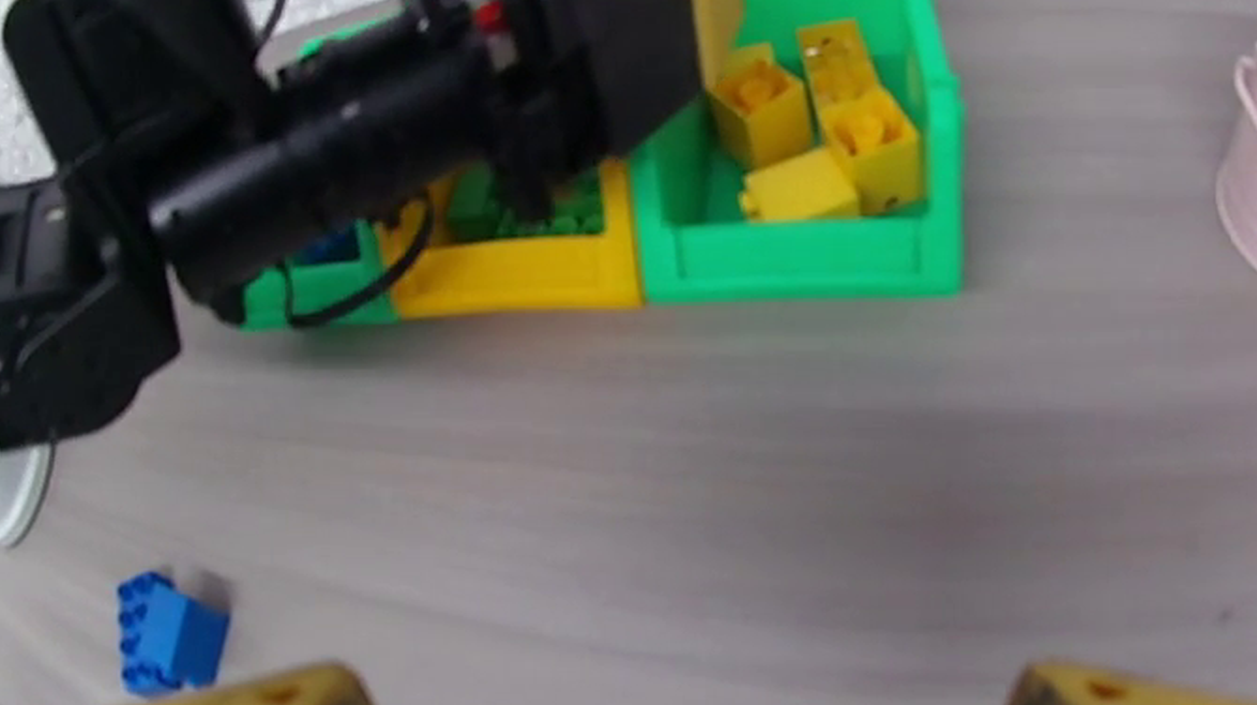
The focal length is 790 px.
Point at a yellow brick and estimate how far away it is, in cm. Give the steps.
Pixel: (807, 188)
Endpoints: (744, 189), (849, 181)
Span in pixels = sqrt((849 - 744)^2 + (189 - 181)^2) = 105 px
Real span: about 4.2 cm
Distance from the camera = focal length * real span / span in pixels = 790 * 4.2 / 105 = 31.6 cm
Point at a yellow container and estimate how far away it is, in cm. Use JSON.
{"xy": [588, 270], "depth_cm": 30.7}
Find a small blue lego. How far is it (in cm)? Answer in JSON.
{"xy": [171, 634], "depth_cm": 27.7}
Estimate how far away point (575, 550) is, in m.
0.289
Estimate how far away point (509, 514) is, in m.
0.304
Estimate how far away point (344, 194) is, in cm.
20.3
